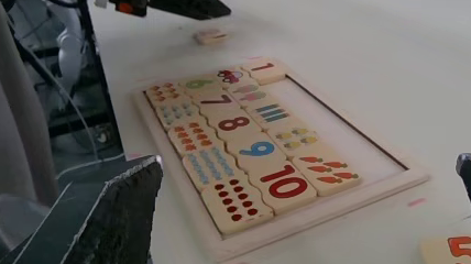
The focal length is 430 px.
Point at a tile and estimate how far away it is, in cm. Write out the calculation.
Pixel: (233, 204)
Opposite edges: (213, 217), (259, 192)
Apparent span = sqrt((259 - 213)^2 + (217 - 192)^2) = 52 px
Actual span: about 2.8 cm
Distance = focal length * actual span / apparent span = 430 * 2.8 / 52 = 23.2 cm
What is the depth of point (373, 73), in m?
0.358
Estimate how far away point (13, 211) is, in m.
0.405
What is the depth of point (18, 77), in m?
0.713
